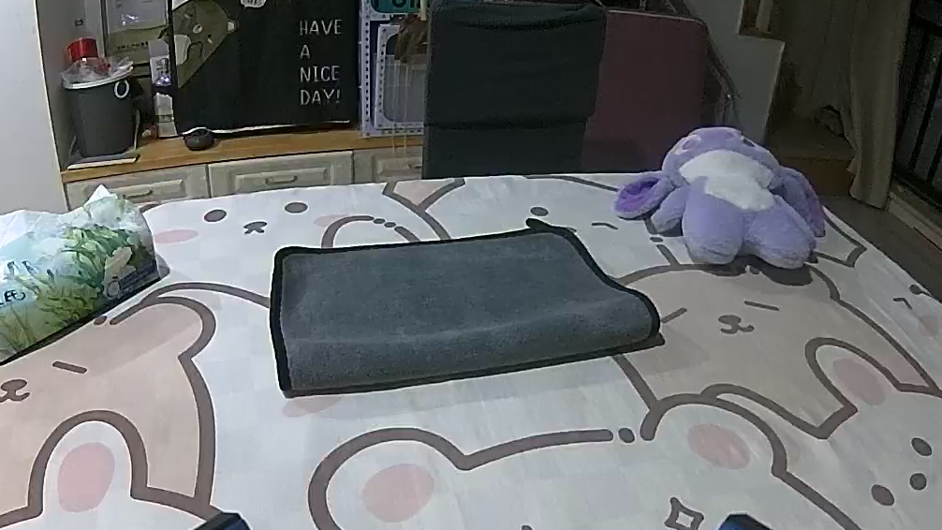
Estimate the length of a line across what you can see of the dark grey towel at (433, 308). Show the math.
True span: about 29.9 cm
Edge pixels: (270, 323), (632, 290)
Apparent span = sqrt((632 - 270)^2 + (323 - 290)^2) = 364 px
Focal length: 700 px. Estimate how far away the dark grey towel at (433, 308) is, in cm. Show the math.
Distance from the camera = focal length * true span / apparent span = 700 * 29.9 / 364 = 57.5 cm
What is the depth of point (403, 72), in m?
2.106
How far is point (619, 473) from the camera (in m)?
0.457
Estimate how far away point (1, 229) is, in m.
0.489
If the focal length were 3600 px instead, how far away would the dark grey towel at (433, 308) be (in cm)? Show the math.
Distance from the camera = focal length * true span / apparent span = 3600 * 29.9 / 364 = 295.7 cm
